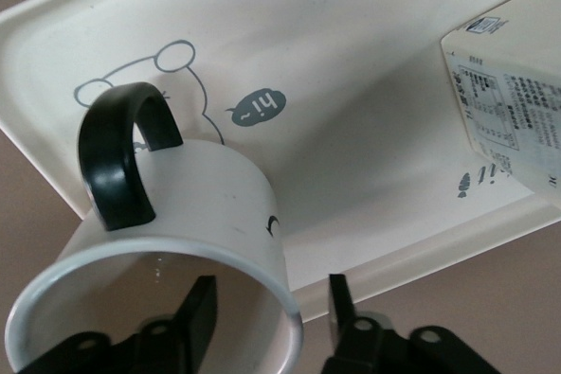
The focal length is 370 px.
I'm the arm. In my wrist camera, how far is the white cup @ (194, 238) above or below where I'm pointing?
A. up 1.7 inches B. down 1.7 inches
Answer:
A.
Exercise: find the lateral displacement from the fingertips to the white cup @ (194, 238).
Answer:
left 0.8 inches
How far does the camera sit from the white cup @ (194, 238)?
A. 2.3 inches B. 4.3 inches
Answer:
B.
